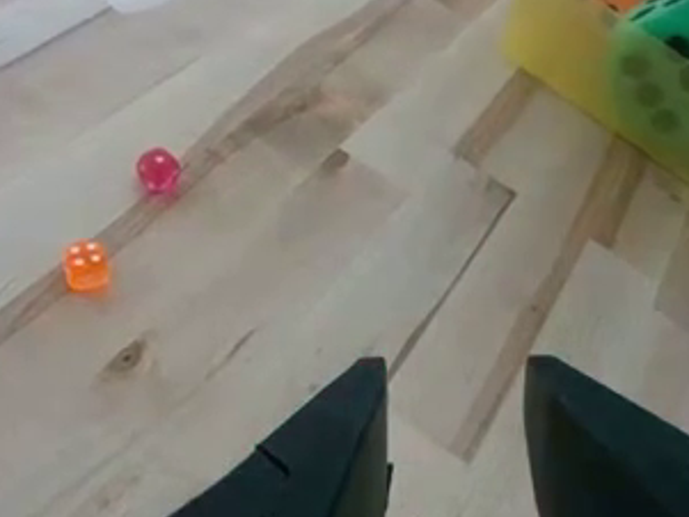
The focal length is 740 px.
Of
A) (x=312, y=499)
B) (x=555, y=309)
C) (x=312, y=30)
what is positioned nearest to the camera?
(x=312, y=499)

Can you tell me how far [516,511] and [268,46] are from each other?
0.275 metres

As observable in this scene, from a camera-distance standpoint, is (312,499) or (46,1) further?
(46,1)

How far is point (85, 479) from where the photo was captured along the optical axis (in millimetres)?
249

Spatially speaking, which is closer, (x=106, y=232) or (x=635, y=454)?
(x=635, y=454)

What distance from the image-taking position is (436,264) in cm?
34.5

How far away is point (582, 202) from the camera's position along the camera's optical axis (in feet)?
1.311

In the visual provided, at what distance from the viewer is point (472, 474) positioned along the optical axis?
11.16 inches

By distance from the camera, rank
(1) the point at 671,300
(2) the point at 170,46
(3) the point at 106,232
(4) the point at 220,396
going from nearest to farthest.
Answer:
1. (4) the point at 220,396
2. (3) the point at 106,232
3. (1) the point at 671,300
4. (2) the point at 170,46

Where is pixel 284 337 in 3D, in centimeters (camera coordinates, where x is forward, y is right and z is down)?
(30.1, -2.3, 3.2)

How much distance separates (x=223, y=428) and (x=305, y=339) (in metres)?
0.051

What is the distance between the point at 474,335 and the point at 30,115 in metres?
0.221

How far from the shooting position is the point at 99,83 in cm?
36.4

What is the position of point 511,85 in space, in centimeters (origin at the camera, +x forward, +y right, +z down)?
(45.0, 10.3, -10.7)

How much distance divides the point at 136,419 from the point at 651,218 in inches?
11.57

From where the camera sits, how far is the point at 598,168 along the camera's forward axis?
16.63 inches

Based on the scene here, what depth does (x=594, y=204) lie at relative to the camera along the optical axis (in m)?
0.401

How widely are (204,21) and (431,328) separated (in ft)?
0.713

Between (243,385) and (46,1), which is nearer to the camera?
(243,385)

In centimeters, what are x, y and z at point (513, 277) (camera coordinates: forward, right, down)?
(35.3, 8.2, 0.9)

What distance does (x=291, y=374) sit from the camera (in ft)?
0.958

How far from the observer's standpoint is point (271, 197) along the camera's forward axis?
13.63 inches

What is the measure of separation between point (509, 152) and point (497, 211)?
0.049 m
